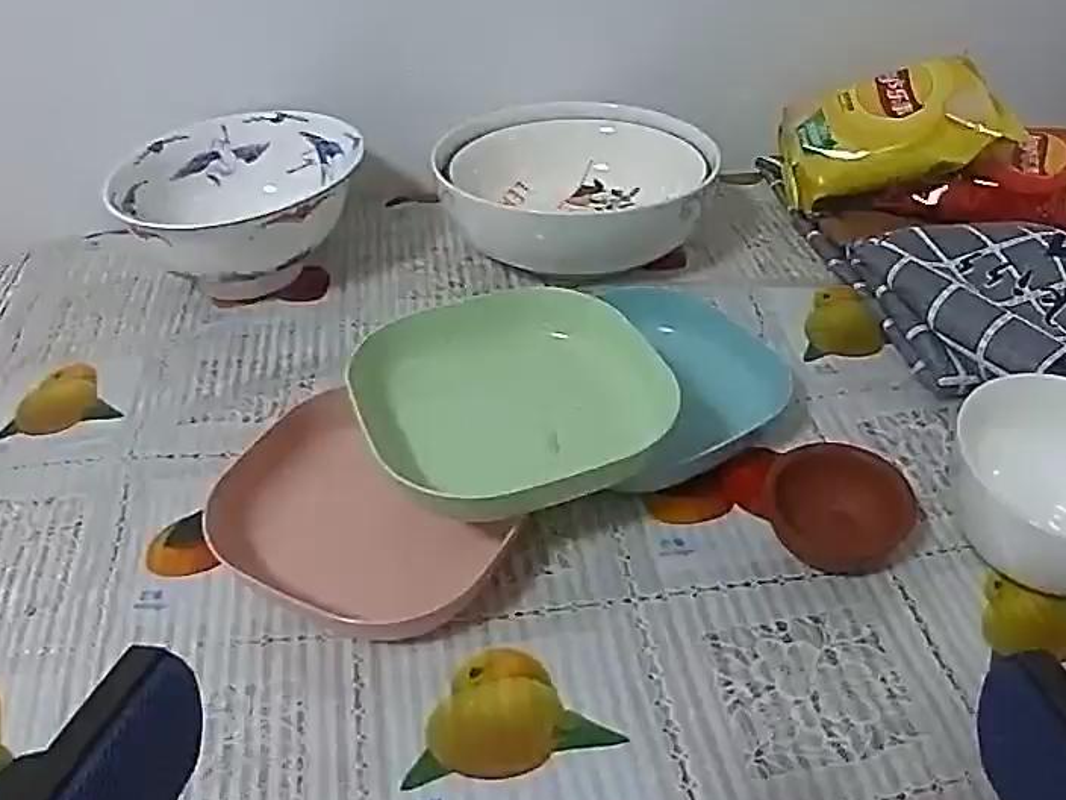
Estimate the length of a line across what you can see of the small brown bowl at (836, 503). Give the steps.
Actual span ≈ 7.0 cm
Opposite edges: (768, 508), (916, 508)
Span in pixels = 916 − 768 = 148 px
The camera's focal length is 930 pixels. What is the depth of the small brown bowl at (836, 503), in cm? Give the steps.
Depth = focal length × actual span ÷ span in pixels = 930 × 7.0 ÷ 148 = 44.0 cm
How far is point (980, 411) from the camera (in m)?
0.43
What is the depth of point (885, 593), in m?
0.41
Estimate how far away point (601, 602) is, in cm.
40.2
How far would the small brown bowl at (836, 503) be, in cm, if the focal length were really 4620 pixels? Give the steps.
Depth = focal length × actual span ÷ span in pixels = 4620 × 7.0 ÷ 148 = 218.5 cm
